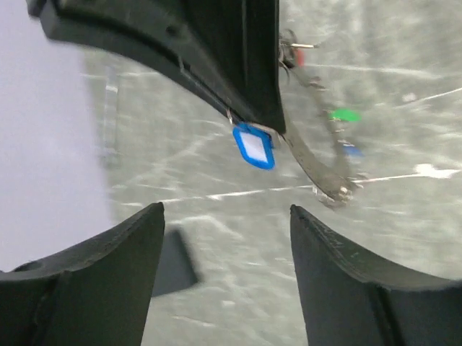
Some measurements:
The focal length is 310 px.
compared to the green-tagged key, the blue tag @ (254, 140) is more to the left in this shot.
the depth move for the blue tag to reach the green-tagged key, relative to the camera, is farther
